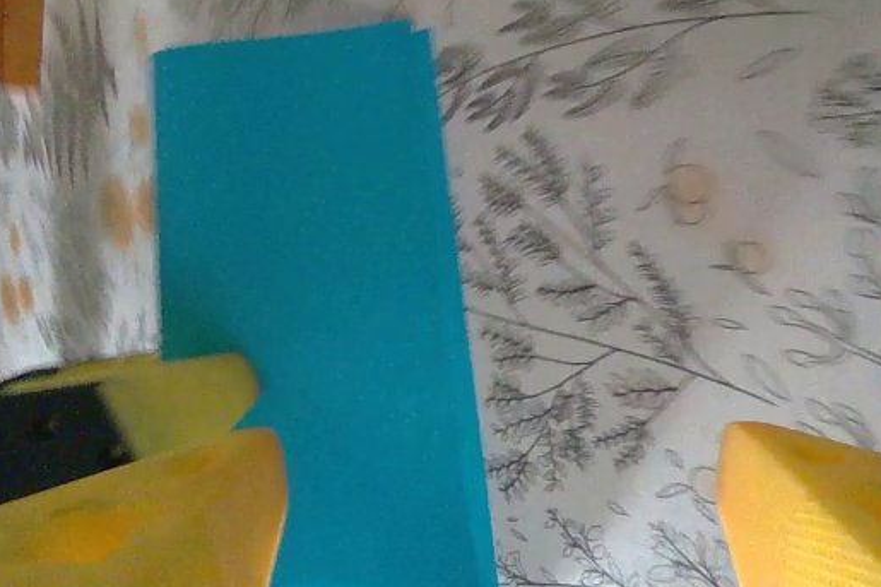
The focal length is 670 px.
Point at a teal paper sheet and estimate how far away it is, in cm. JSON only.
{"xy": [308, 262], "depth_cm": 19.7}
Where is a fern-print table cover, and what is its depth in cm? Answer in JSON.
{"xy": [734, 19], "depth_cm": 13.7}
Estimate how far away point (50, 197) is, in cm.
40.2
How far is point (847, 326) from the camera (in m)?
0.131
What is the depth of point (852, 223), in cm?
12.8
